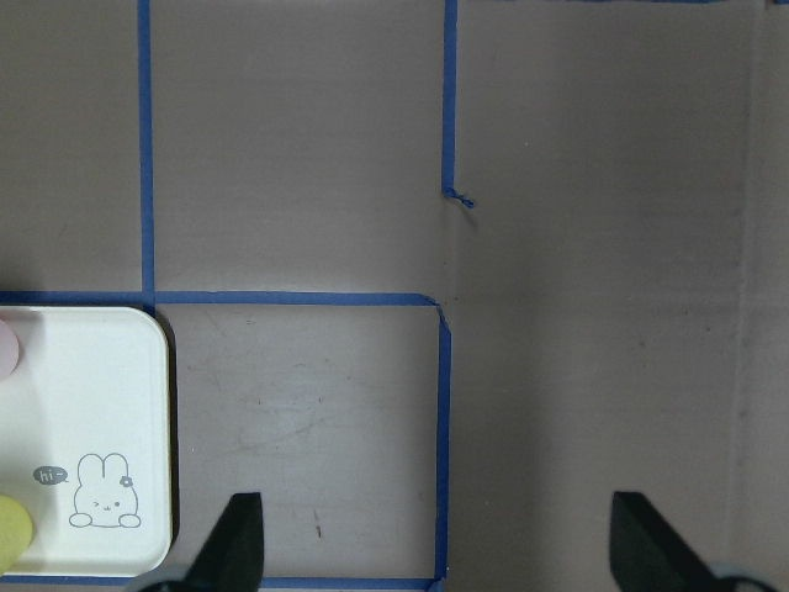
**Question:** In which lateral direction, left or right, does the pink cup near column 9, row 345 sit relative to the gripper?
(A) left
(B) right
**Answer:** A

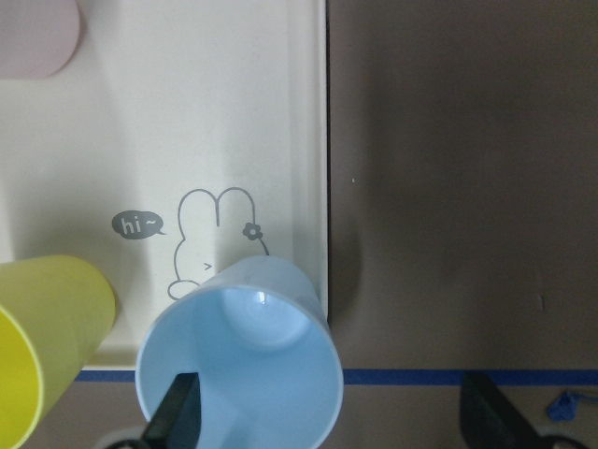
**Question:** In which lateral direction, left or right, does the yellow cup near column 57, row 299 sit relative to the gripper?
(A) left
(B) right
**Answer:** A

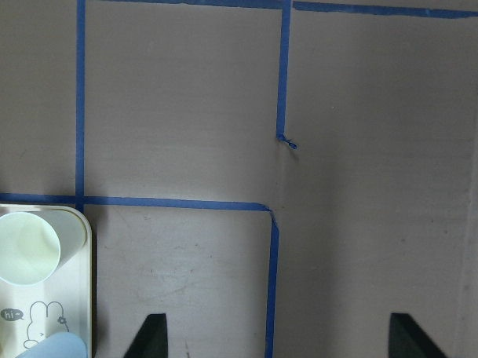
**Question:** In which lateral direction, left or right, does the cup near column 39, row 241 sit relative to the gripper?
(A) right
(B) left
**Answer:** B

